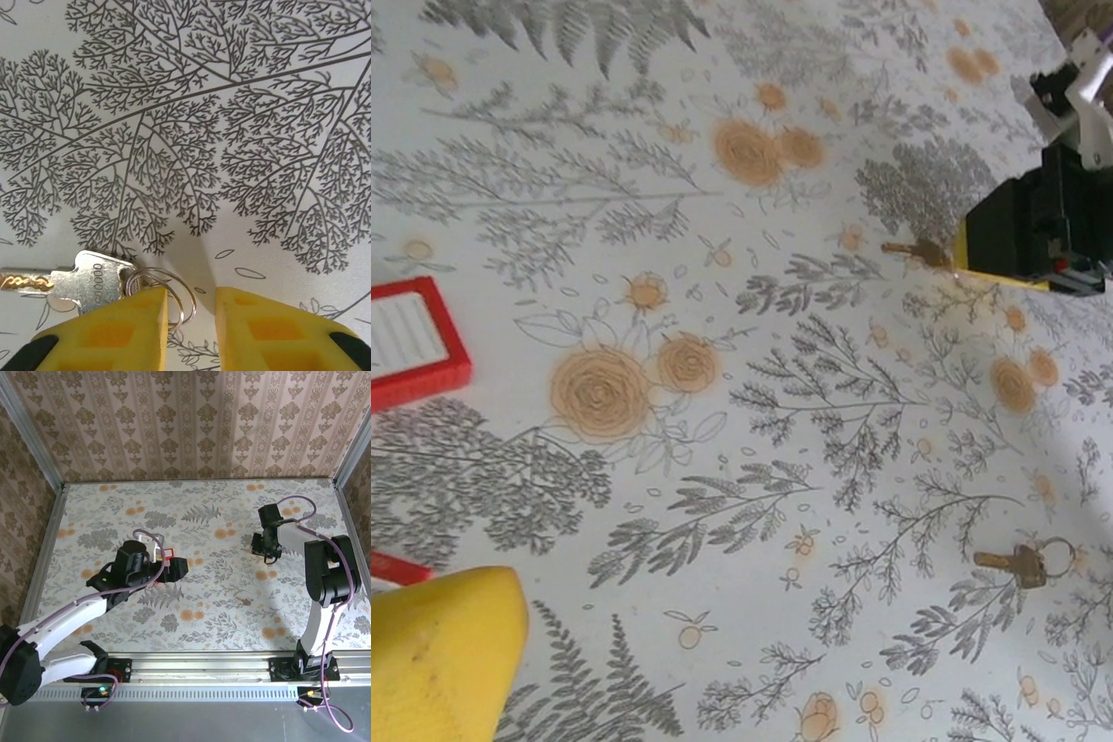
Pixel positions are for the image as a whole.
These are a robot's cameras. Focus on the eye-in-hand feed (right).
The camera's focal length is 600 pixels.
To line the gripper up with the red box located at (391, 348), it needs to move 14.3 cm to the left.
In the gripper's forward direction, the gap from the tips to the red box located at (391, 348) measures 11.3 cm.
